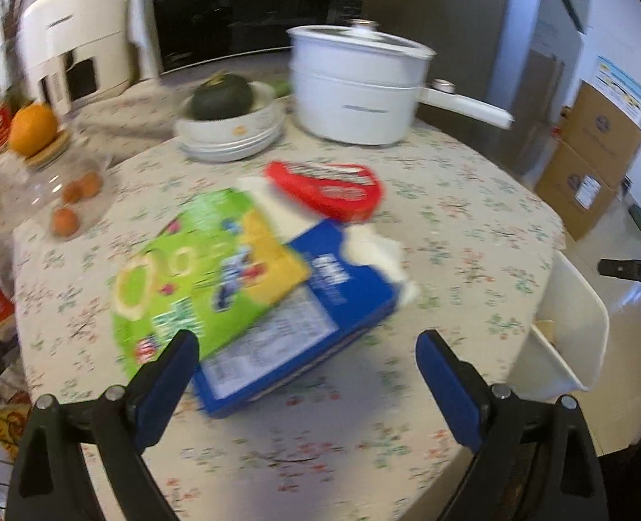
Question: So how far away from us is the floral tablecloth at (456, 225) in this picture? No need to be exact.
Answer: ~33 centimeters

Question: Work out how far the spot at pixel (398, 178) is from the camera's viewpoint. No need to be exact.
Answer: ~38 centimeters

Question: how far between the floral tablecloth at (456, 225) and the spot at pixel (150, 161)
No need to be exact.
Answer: ~47 centimeters

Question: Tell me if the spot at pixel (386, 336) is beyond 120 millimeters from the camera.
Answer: Yep

